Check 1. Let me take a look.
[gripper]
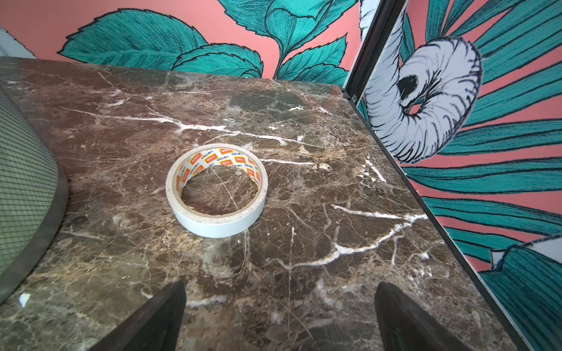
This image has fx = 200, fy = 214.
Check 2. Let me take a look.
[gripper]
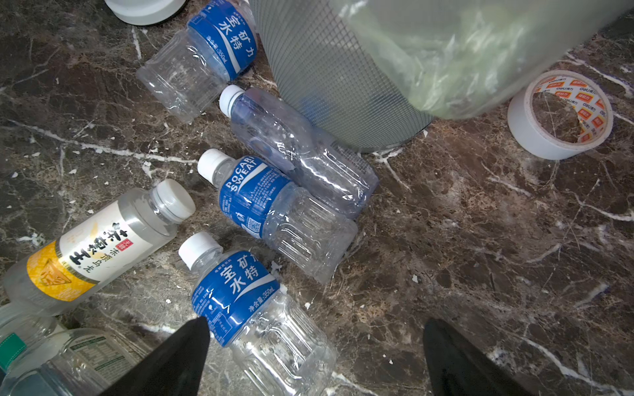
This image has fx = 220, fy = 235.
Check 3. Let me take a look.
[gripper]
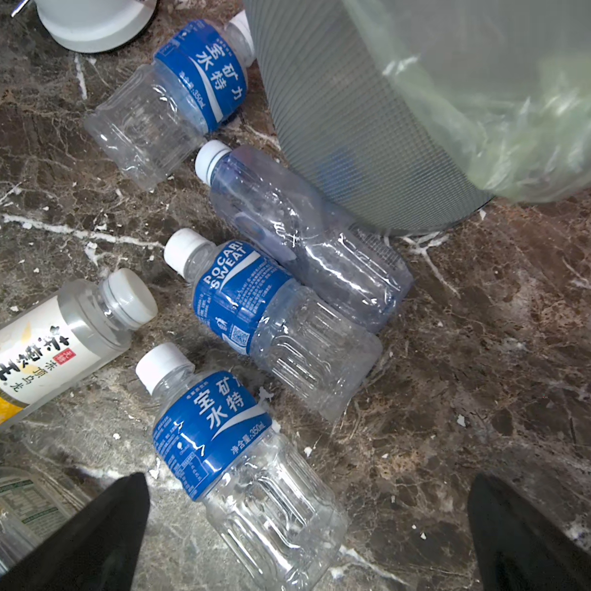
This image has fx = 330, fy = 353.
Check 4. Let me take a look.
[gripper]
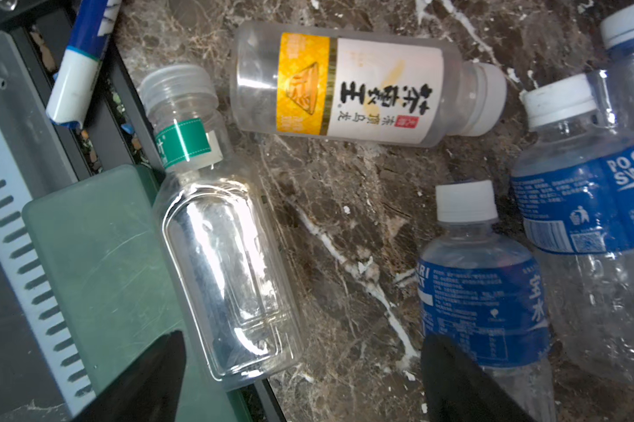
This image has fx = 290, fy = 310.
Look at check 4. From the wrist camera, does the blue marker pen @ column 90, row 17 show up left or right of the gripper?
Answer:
left
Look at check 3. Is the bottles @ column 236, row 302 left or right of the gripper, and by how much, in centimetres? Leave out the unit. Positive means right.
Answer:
-4.1
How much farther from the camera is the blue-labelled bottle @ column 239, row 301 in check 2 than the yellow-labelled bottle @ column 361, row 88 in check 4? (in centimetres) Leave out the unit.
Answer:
2.3
